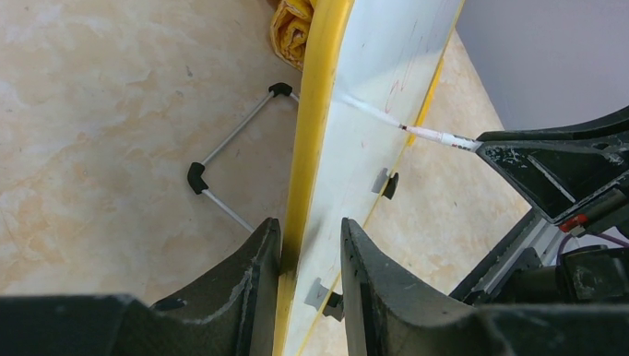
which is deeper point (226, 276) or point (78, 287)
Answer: point (78, 287)
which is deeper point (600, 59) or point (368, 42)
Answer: point (600, 59)
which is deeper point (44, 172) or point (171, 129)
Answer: point (171, 129)
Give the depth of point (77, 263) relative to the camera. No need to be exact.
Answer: 24 cm
